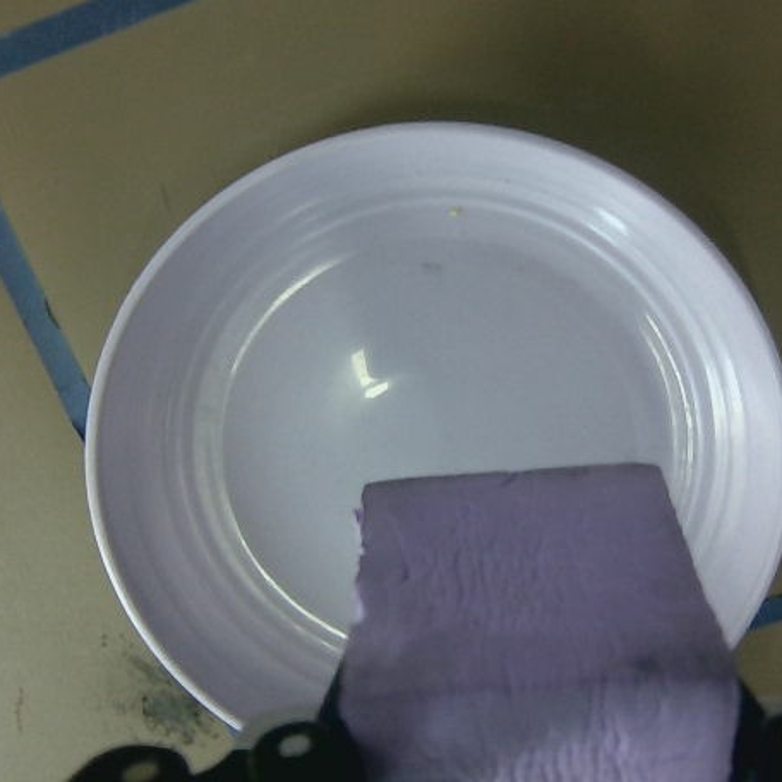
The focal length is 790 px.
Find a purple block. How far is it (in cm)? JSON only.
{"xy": [537, 637], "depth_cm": 12.0}
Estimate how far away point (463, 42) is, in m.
0.217
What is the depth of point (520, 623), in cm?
12.2
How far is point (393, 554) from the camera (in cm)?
13.6
